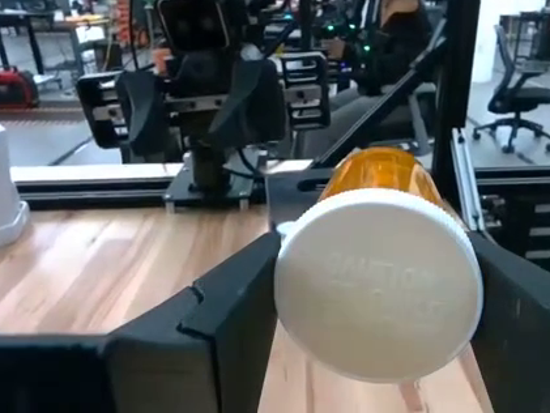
### From this photo, how wide is the white cap (mm)?
44

### I'd like the distance from the camera to the white cap. I need it in mm.
89

